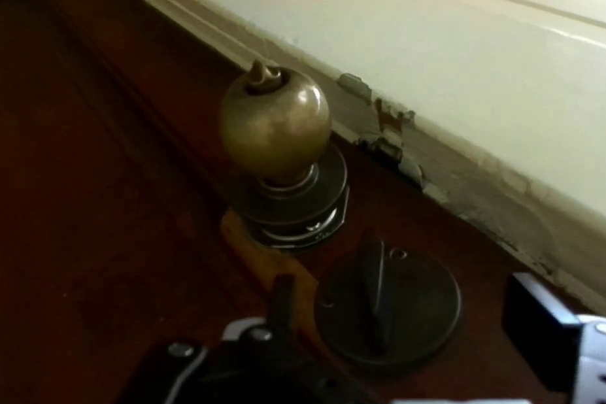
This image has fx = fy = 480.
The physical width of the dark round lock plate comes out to 62 millimetres.
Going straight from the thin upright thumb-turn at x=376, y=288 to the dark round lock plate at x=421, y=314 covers 28 millimetres.
